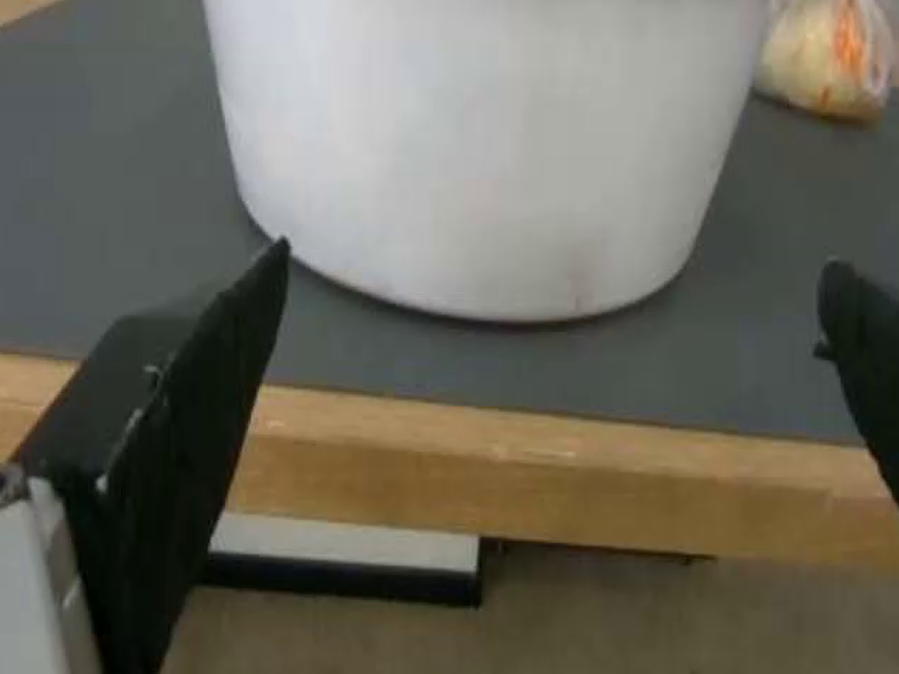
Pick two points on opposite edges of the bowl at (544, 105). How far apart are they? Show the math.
Physical size ~ 17.0 cm
Endpoints: (208, 38), (729, 142)
Size in pixels = sqrt((729 - 208)**2 + (142 - 38)**2) = 531 px
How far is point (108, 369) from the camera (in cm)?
8.9
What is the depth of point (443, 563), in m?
1.126
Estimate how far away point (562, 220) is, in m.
0.201
